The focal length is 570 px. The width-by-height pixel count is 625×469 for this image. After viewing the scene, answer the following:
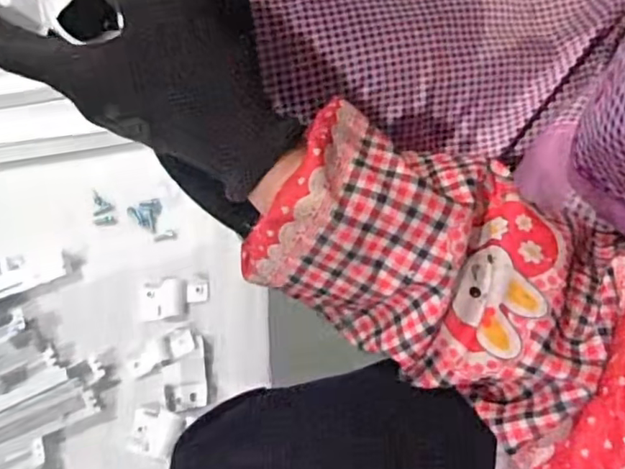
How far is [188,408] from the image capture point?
685mm

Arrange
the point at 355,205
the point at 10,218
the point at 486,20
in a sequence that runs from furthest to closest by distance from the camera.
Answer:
the point at 10,218 > the point at 486,20 > the point at 355,205

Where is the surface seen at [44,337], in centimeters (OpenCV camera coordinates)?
(-33.8, 12.9, 72.1)

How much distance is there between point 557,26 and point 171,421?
56.0 centimetres

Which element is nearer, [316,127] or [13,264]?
[316,127]

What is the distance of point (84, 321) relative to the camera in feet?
2.407

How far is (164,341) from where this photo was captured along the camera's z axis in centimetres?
71.4

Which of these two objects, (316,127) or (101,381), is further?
(101,381)

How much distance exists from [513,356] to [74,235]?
68.0 cm

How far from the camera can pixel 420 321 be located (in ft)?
0.833

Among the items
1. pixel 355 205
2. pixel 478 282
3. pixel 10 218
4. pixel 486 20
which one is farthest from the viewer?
pixel 10 218

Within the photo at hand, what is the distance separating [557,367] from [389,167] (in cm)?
10.6

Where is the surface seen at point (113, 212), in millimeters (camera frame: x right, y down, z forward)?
(-278, -31, 797)

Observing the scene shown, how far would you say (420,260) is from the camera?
0.243 meters

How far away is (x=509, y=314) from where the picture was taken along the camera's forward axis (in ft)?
0.809

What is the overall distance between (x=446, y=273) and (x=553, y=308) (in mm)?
47

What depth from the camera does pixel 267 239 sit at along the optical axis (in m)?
0.247

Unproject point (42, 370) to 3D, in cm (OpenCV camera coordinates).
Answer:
(-33.1, 16.7, 69.8)

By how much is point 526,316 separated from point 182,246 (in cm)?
60.1

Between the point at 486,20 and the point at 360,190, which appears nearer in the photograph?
the point at 360,190

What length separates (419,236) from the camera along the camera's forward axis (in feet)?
0.792

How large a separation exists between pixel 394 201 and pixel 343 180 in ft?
0.075

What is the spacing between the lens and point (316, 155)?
0.770 ft
